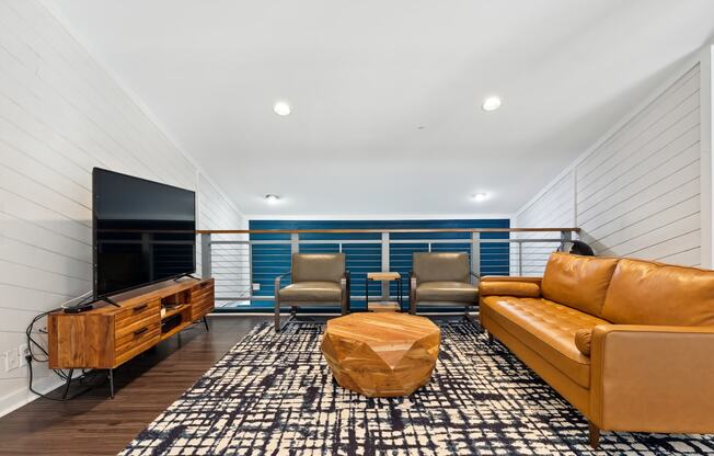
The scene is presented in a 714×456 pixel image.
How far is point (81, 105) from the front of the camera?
2.57 meters

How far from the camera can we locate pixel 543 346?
1897 mm

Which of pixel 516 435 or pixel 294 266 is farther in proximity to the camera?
pixel 294 266

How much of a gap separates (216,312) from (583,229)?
4.96 metres

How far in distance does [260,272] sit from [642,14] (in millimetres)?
6392

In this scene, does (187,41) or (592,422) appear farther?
(187,41)

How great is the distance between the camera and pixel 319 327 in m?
3.54

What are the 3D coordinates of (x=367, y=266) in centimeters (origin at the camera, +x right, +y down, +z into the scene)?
(21, 78, 636)

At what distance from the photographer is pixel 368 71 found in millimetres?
2867

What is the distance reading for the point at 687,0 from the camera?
2205mm

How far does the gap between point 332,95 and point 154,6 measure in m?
1.53

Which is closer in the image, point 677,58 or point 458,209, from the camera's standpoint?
point 677,58

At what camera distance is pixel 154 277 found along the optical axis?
9.16 feet

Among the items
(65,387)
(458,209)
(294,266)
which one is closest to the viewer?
(65,387)

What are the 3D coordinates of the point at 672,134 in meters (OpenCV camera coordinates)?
(2.82, -0.84, 2.83)

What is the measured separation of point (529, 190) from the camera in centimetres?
523

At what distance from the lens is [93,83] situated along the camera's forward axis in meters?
2.68

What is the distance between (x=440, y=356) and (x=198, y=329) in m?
2.66

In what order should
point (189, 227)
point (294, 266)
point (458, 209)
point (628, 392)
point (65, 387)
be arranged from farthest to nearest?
point (458, 209), point (294, 266), point (189, 227), point (65, 387), point (628, 392)

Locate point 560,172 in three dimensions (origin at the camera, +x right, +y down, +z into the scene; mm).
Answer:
(2973, -809, 4641)

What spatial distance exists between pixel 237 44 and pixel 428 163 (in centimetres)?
283

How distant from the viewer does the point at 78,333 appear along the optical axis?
2.01 metres

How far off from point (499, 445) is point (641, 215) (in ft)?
9.73
